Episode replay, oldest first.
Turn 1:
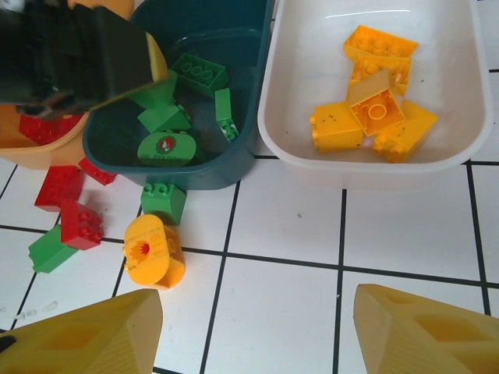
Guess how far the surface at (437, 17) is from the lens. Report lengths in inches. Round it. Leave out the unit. 12
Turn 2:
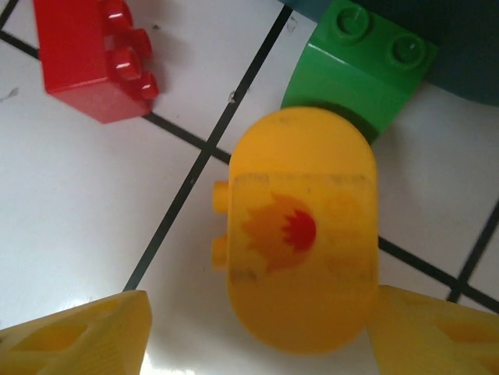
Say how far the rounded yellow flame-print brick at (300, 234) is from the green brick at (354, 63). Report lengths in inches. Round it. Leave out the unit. 2
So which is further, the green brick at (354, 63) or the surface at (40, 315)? surface at (40, 315)
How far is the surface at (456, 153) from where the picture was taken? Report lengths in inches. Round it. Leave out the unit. 4
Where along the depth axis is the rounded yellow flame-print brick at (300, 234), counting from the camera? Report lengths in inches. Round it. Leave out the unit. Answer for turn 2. 3
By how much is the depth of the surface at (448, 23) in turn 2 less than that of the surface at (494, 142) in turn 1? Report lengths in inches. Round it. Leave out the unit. 7
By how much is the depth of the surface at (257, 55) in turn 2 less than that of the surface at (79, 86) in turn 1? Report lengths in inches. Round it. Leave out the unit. 3
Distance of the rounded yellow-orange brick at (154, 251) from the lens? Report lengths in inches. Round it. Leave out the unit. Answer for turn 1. 10
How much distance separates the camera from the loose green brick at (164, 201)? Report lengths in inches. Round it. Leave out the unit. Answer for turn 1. 11
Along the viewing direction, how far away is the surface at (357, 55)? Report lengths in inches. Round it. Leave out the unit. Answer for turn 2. 3
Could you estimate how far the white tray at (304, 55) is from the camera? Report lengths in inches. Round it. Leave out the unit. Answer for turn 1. 14
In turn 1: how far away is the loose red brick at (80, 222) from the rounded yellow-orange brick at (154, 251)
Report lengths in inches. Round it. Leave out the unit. 4
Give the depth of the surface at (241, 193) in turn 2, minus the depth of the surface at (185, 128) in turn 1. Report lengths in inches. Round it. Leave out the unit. -10
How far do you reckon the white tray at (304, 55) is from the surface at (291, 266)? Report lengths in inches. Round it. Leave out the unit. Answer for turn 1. 9
